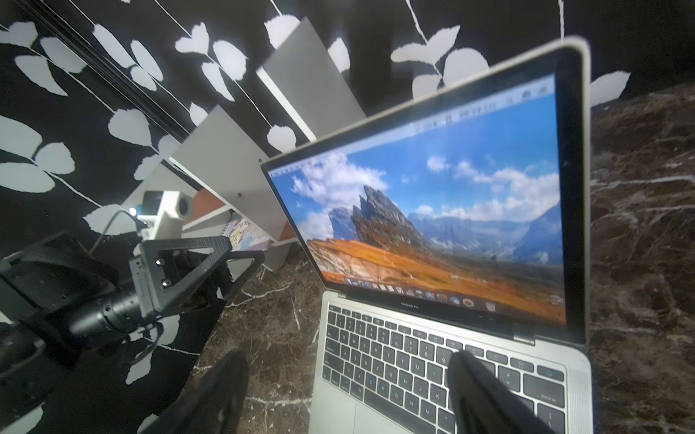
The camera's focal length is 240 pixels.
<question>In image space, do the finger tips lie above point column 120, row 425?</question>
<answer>yes</answer>
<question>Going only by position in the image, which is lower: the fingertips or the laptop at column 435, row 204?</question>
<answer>the fingertips</answer>
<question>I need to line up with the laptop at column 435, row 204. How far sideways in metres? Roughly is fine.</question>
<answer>right by 0.07 m</answer>
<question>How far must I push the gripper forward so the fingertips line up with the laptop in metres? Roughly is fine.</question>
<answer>around 0.12 m</answer>
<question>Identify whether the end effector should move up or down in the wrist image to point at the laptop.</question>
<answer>up</answer>
